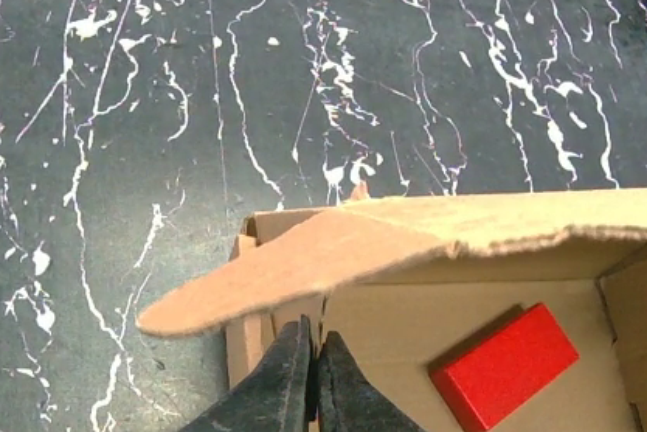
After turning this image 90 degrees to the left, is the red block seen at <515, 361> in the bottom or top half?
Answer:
top
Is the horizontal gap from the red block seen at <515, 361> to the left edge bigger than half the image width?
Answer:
yes
